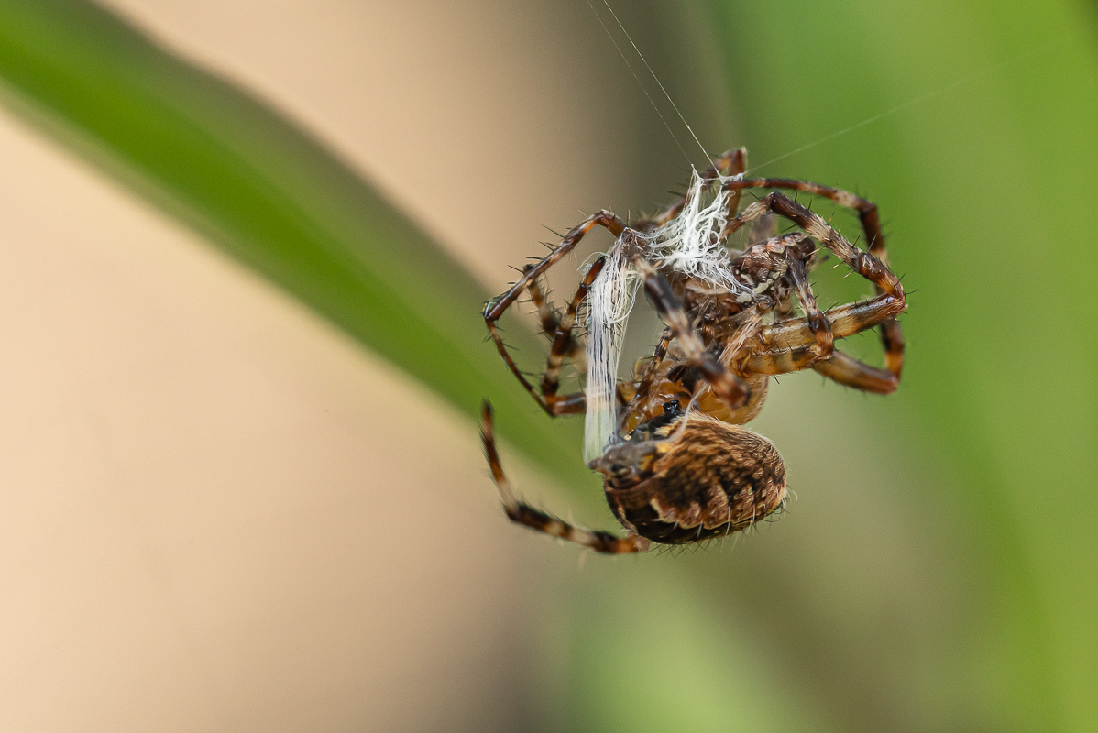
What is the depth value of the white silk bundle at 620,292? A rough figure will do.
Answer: 3 cm
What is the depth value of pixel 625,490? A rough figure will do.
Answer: 3 cm
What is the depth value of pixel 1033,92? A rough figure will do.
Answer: 3 cm
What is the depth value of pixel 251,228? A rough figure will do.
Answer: 3 cm
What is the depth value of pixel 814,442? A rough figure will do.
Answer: 5 cm
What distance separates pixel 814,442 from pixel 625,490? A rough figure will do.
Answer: 2 cm
